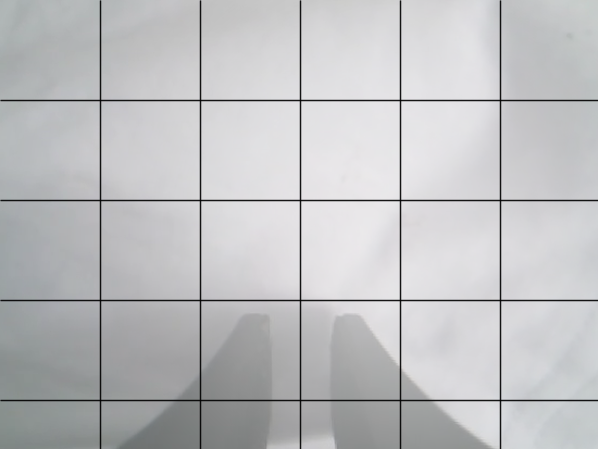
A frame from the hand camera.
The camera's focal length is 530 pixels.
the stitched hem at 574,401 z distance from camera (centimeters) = 13.4
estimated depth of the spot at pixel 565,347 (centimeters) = 13.2
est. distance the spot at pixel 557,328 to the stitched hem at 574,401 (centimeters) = 1.9
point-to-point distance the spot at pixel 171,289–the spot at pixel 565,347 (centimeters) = 9.5
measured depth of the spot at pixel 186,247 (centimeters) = 12.1
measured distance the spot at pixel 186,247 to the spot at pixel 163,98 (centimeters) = 3.4
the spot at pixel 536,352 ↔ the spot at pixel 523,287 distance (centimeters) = 1.6
